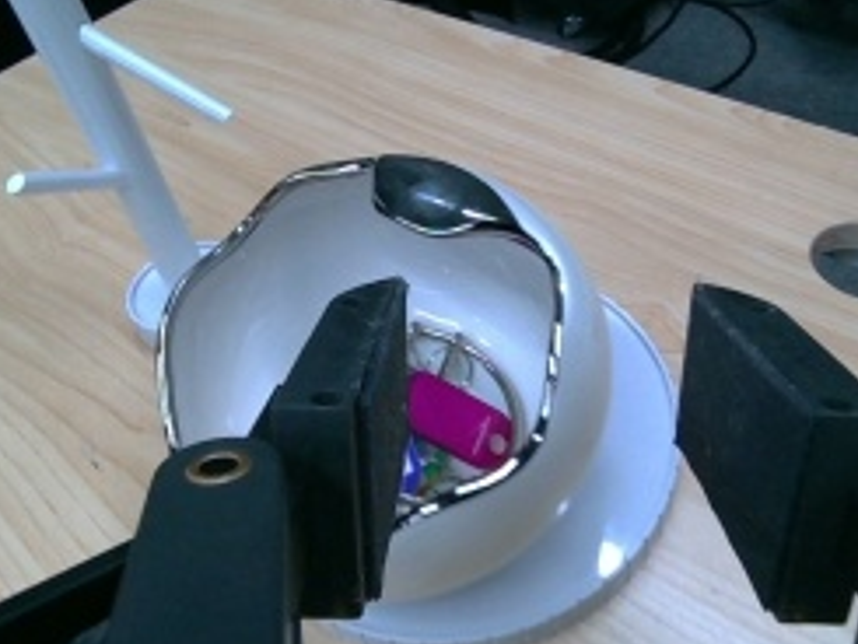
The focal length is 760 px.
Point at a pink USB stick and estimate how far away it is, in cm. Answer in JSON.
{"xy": [460, 421], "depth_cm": 25.9}
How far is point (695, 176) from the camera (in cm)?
38.6
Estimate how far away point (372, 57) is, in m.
0.49
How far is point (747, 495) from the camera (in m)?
0.09
